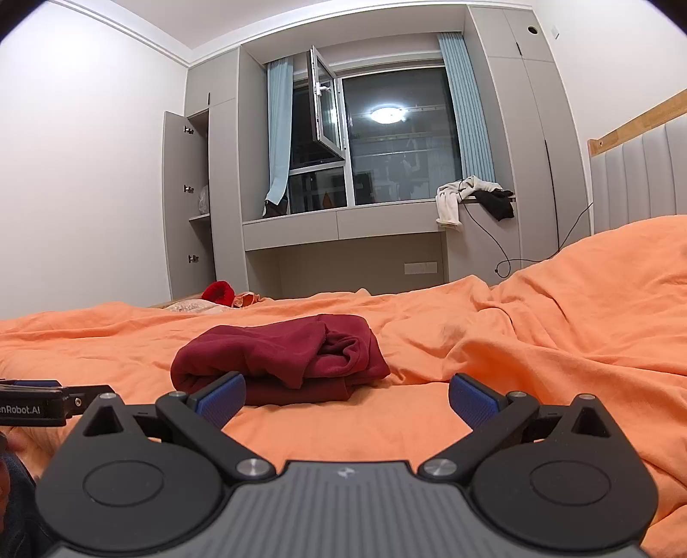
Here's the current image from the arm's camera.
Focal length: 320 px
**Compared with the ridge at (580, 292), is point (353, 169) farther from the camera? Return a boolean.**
True

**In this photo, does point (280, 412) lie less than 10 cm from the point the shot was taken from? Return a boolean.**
False

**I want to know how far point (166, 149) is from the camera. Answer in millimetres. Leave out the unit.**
1965

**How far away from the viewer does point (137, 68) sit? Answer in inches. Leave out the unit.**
59.4

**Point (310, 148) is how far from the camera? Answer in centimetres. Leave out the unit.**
257.8

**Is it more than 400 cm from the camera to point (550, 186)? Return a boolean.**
False

